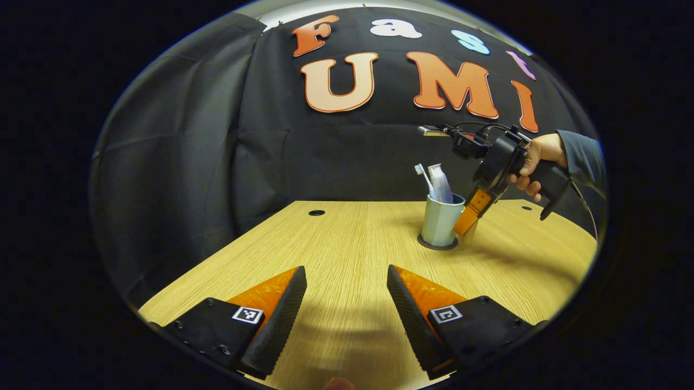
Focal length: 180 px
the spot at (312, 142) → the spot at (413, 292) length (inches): 26.6
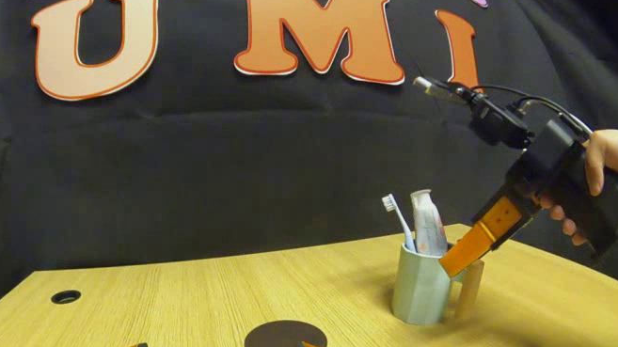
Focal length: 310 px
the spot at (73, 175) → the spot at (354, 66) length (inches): 25.8
